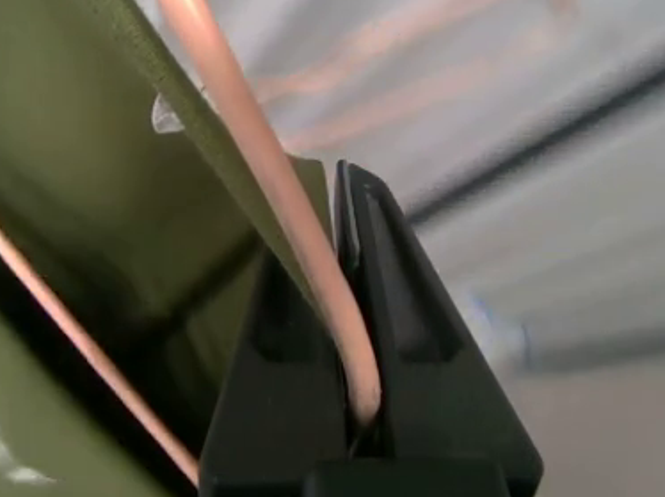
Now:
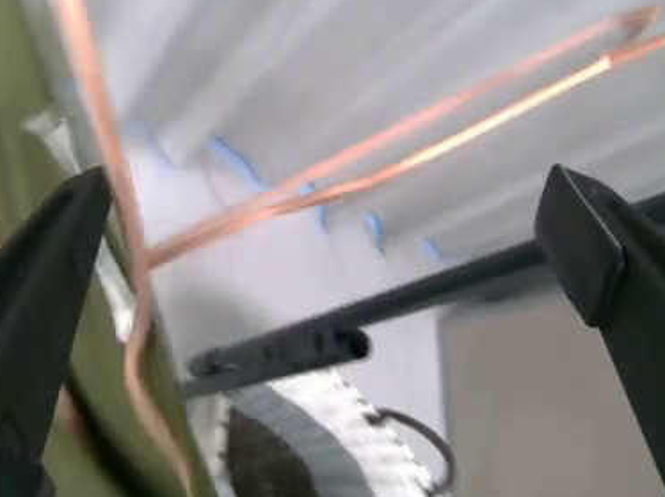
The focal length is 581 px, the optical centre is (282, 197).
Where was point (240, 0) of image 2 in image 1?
[323, 31]
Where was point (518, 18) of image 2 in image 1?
[574, 70]
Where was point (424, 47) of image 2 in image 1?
[484, 91]
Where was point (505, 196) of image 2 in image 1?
[557, 253]
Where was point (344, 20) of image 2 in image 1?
[412, 58]
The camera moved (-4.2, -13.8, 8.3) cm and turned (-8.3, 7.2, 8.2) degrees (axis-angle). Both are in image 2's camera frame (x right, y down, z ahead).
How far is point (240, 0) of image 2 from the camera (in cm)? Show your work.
Match in image 1: (323, 31)
Lens distortion: small
Without the rotation = (323, 31) rotated by (8.3, -7.2, -8.2) degrees = (219, -64)
Parallax in y = -64 - 0 = -64 px
Pixels from centre = -64 - 197 = -261 px
Depth = (focal length * move down - pixels from centre * move ahead) / parallax = (581 * (-13.8) - (-261) * 8.3) / (-64) = (-8017.8 - (-2166.3)) / (-64) = -5851.5 / (-64) = 91.4 cm
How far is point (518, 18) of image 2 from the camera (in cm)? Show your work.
Match in image 1: (574, 70)
Lens distortion: small
Without the rotation = (574, 70) rotated by (8.3, -7.2, -8.2) degrees = (472, -48)
Parallax in y = -48 - 18 = -66 px
Pixels from centre = -48 - 197 = -245 px
Depth = (focal length * move down - pixels from centre * move ahead) / parallax = (581 * (-13.8) - (-245) * 8.3) / (-66) = (-8017.8 - (-2033.5)) / (-66) = -5984.3 / (-66) = 90.7 cm
